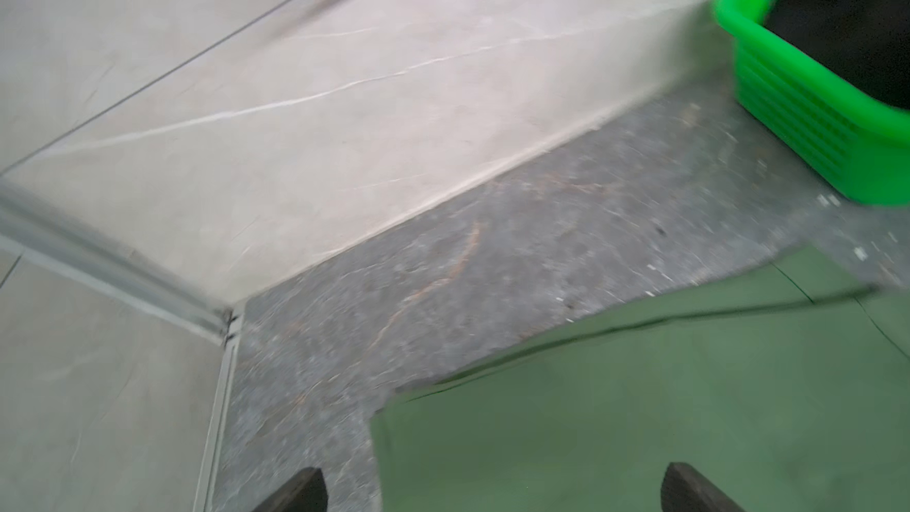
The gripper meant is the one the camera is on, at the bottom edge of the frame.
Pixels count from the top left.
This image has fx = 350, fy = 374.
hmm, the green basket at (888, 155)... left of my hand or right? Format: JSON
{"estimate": "right"}
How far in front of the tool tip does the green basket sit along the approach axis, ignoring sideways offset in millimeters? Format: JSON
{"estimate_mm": 182}
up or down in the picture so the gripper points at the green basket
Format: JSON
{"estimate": "up"}
